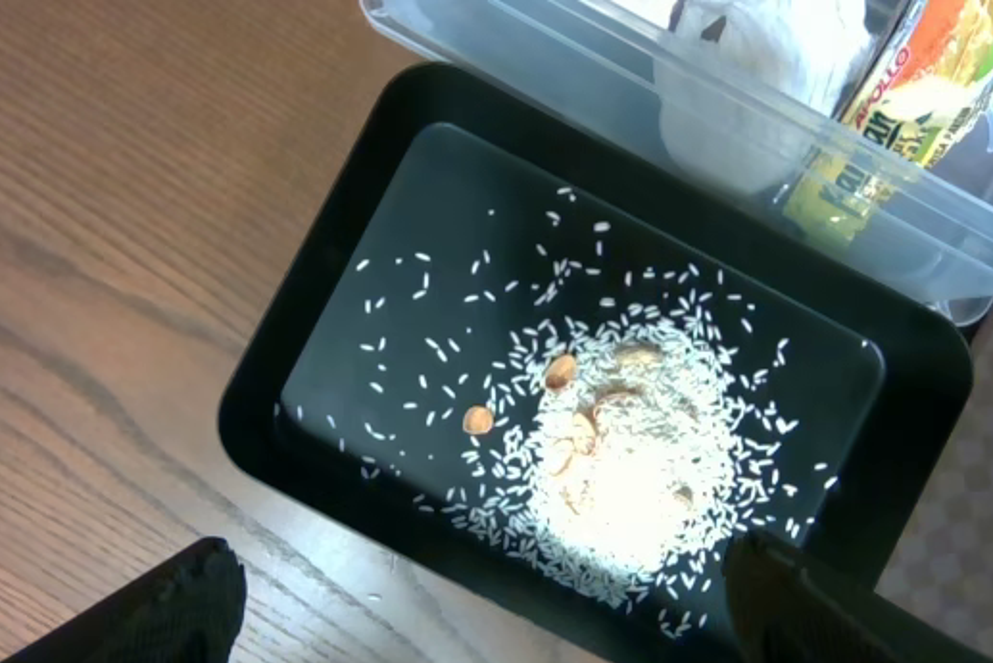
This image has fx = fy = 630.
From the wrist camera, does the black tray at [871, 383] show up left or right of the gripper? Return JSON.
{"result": "right"}
